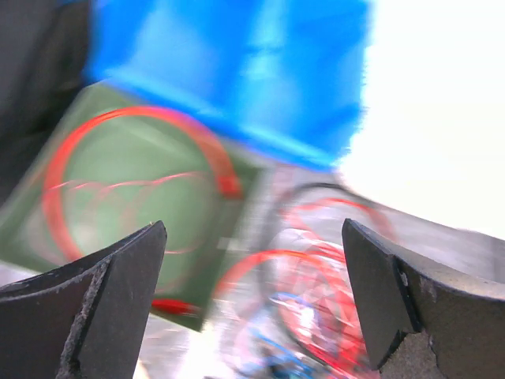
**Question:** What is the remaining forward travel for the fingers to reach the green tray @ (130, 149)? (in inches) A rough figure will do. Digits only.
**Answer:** 7

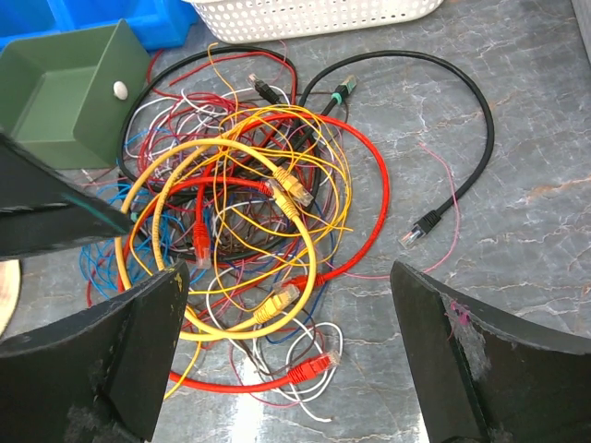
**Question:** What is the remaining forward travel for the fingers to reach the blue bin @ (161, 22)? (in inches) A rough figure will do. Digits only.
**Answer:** 16

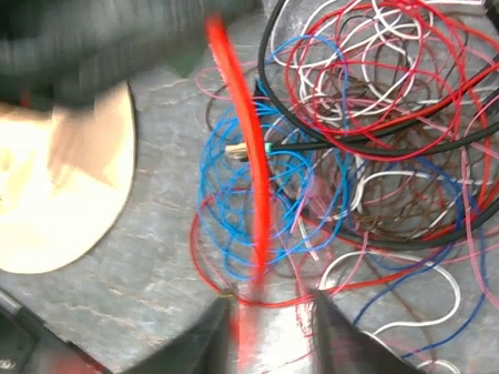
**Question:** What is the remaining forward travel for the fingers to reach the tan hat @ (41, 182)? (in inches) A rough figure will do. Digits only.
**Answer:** 9

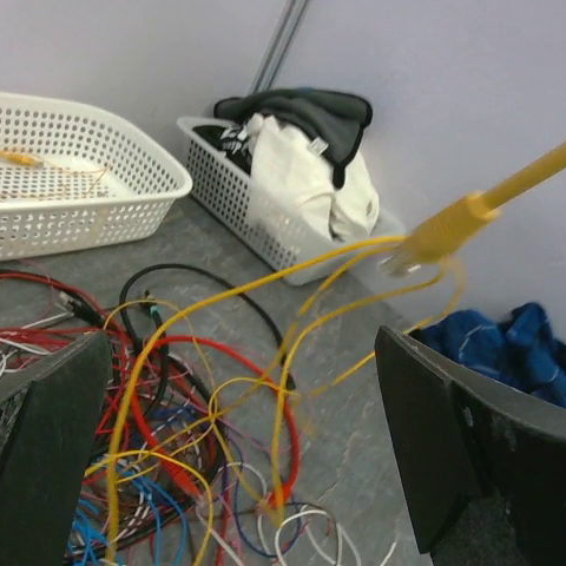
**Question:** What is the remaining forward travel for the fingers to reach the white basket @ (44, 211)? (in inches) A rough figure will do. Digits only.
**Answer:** 10

